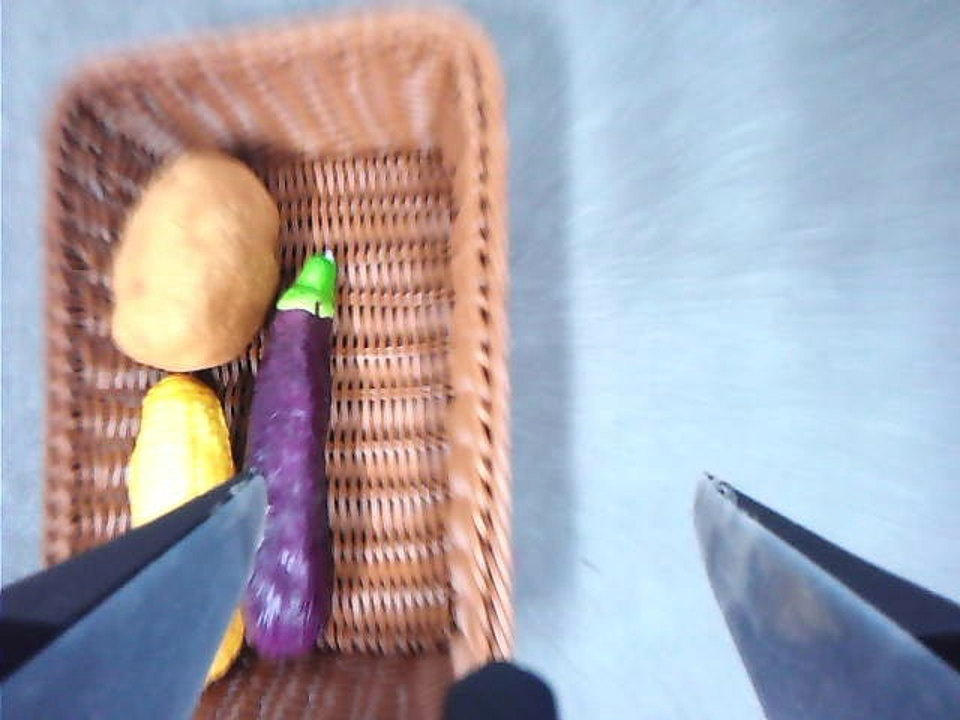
- Of the gripper's right or left sides in the wrist camera view, which one has the corn?
- left
- Sideways bump of the eggplant with the gripper: leading edge is left or right, camera view?
- left
